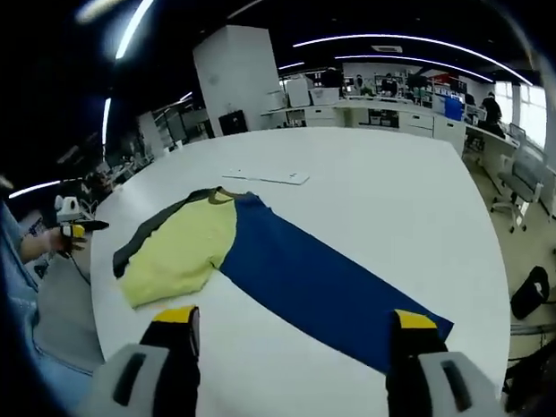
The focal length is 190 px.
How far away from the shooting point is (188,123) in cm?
487.4

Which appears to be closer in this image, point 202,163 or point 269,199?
point 269,199

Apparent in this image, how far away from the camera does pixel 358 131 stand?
761mm

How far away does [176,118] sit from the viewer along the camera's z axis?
4735 millimetres

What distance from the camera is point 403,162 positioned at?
1.450 ft

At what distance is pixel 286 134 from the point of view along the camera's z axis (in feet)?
3.013

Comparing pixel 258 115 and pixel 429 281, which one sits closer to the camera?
pixel 429 281

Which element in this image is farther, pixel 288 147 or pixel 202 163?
pixel 202 163

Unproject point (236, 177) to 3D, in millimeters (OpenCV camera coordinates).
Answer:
(-126, -95, 564)

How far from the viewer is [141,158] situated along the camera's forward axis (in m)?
4.312

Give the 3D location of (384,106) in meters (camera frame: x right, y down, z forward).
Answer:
(1.242, -1.259, 1.768)

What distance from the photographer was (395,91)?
3906 millimetres

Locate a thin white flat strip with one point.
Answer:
(268,177)

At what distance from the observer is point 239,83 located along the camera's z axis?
8.078ft

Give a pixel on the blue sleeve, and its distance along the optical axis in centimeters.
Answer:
[308, 276], 22.8 centimeters

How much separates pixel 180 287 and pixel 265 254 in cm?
14.4

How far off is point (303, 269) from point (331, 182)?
241mm

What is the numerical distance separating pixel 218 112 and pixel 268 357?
3437mm

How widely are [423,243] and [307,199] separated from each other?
0.766 feet
